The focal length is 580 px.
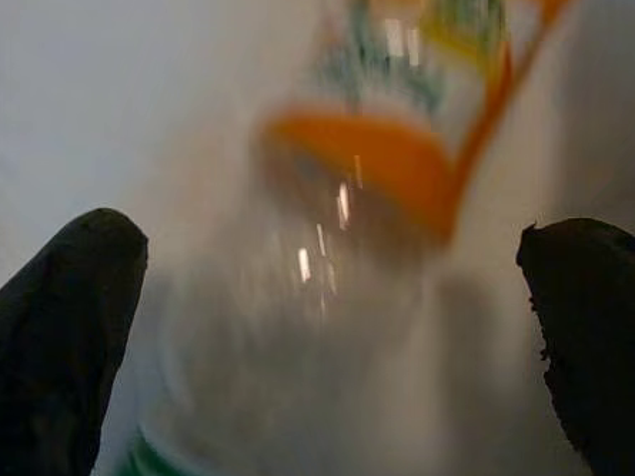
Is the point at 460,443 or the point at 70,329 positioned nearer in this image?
the point at 70,329

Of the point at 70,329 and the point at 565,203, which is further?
the point at 565,203

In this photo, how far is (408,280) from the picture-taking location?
0.474 ft

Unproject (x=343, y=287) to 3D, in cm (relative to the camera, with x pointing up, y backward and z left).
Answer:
(-1.2, -14.3, -0.6)

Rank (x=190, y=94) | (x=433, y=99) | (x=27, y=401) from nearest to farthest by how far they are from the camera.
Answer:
(x=27, y=401), (x=433, y=99), (x=190, y=94)

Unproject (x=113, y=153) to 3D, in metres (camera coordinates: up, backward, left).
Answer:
(0.023, -0.153, 0.056)

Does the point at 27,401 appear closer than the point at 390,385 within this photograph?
Yes

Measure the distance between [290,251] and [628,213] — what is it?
0.10m

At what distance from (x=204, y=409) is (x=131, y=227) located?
0.06 meters

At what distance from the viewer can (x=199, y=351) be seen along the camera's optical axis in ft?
0.46

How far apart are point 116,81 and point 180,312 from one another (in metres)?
0.07

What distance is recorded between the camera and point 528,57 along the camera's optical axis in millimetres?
148

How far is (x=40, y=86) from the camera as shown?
0.16 m

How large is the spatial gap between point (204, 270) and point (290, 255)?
0.02 metres

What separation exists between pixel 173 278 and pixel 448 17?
0.09 meters

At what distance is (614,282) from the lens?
79mm

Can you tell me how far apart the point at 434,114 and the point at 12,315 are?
95 millimetres

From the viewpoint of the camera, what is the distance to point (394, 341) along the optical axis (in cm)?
14.4

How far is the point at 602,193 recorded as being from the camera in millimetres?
162

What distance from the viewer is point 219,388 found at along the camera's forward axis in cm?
14.0

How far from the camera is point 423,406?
0.14 meters

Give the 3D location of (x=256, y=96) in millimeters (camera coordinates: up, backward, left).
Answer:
(40, -160, 18)

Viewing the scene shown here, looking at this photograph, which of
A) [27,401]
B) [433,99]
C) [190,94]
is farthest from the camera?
[190,94]
